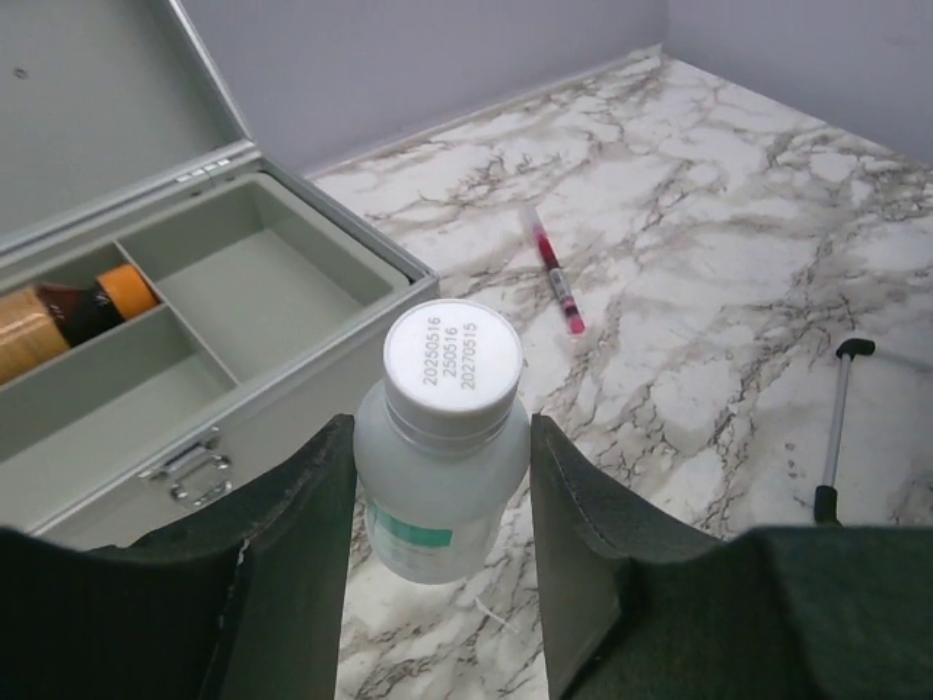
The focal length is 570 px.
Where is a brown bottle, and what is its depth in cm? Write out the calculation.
Location: (47, 320)
Endpoints: (49, 284), (79, 343)
Apparent span = sqrt((79 - 49)**2 + (343 - 284)**2) = 66 px
Actual span ~ 3.0 cm
Distance = focal length * actual span / apparent span = 570 * 3.0 / 66 = 25.9 cm
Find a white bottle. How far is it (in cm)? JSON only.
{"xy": [442, 436], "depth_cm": 11.5}
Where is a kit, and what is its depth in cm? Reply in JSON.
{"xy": [134, 166], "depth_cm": 32.7}
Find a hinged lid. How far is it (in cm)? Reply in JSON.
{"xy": [114, 98], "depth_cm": 32.1}
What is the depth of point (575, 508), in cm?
8.7
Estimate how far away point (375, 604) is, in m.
0.278
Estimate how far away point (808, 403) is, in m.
0.353
